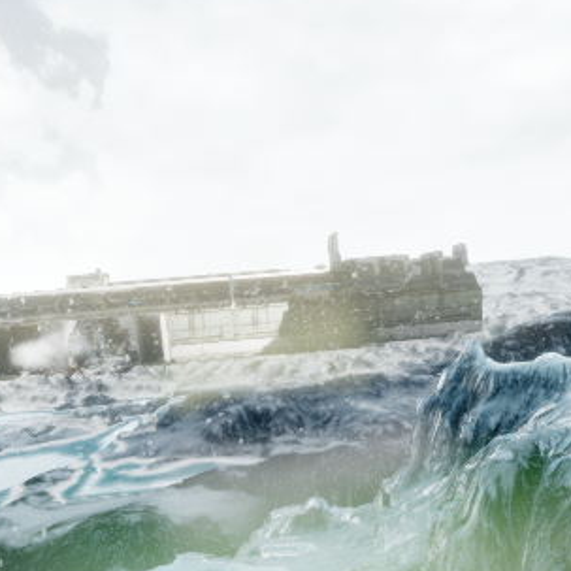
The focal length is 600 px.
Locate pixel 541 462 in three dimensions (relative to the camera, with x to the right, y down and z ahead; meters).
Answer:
(1.46, 1.02, 3.32)

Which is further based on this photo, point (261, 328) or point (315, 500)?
point (261, 328)

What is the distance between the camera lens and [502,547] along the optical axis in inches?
123

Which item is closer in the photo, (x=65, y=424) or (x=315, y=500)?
(x=315, y=500)

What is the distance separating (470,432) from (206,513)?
5.73 meters

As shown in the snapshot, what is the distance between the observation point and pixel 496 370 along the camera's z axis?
713 cm

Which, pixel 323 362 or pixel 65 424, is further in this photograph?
pixel 323 362

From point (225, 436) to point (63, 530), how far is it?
23.4ft

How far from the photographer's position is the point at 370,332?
115ft

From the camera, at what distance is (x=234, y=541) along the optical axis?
9.53 metres

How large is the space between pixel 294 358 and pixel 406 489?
24937 mm

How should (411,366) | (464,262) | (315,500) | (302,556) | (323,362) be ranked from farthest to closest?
(464,262)
(323,362)
(411,366)
(315,500)
(302,556)

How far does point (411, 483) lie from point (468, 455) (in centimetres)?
105

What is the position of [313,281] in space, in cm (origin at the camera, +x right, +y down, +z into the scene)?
(168, 5, 3700)

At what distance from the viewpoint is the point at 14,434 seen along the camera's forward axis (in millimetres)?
21097

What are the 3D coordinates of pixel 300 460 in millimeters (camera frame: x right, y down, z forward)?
(310, 3621, 11931)

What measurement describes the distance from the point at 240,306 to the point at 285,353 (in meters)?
3.69

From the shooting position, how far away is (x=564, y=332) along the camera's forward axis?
23.3 metres

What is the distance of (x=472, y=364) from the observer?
24.8 feet

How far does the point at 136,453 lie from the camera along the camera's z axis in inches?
672

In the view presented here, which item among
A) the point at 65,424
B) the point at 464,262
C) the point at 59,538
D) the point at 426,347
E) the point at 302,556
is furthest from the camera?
the point at 464,262

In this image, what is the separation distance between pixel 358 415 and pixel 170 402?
11785 millimetres

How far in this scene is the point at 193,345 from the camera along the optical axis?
112ft
